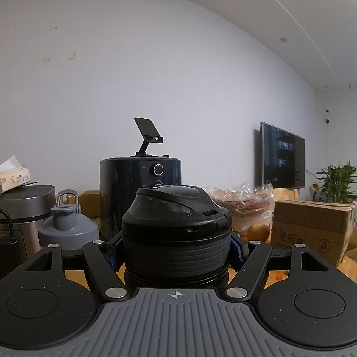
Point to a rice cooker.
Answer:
[26,206]

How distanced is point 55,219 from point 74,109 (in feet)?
2.623

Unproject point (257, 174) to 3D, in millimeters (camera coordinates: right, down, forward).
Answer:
(661, -39, 1622)

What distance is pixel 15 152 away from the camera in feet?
2.282

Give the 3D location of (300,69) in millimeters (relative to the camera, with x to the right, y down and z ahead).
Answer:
(1589, -1433, 2031)

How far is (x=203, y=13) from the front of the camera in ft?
4.058

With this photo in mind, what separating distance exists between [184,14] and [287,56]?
140.3cm

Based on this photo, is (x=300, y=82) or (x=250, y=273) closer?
(x=250, y=273)

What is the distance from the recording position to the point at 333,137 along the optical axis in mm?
2511

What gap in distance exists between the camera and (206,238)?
0.096m

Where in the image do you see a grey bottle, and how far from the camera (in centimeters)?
[69, 225], 23.2 centimeters

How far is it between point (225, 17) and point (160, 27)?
0.747 m

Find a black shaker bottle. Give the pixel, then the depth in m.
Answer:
(176,233), 0.092 m

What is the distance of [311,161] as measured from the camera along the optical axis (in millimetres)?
2346

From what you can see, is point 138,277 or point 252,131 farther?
point 252,131

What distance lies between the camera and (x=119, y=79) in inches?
37.54

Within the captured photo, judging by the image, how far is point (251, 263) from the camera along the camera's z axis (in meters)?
0.079

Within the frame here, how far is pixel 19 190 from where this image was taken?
0.403 meters

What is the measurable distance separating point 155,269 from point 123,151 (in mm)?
958

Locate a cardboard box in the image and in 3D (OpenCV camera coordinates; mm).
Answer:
(312, 228), at (360, 131, 453)

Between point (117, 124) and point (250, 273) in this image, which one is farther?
point (117, 124)
